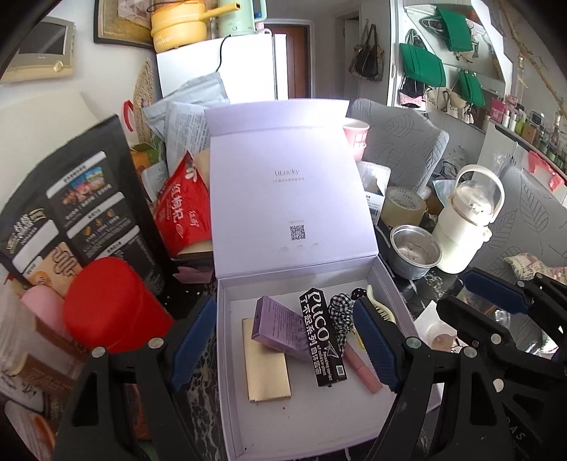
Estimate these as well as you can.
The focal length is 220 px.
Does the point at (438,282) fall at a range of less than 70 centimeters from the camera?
yes
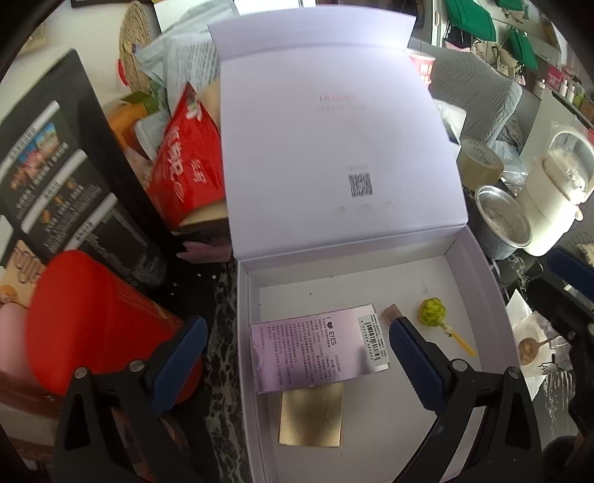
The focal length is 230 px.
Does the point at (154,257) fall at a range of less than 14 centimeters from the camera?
no
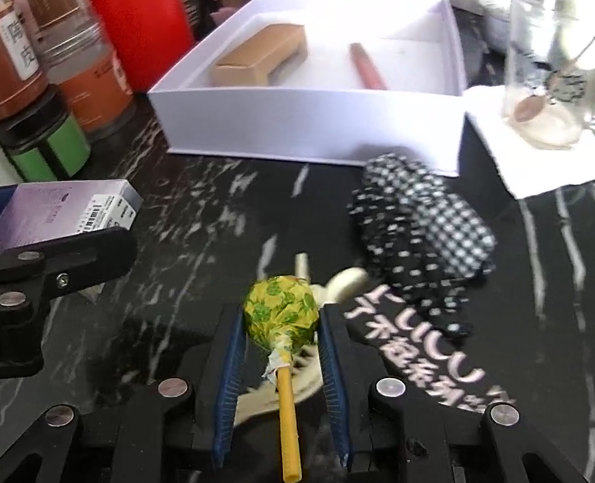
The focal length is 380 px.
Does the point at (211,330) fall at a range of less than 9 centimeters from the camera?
no
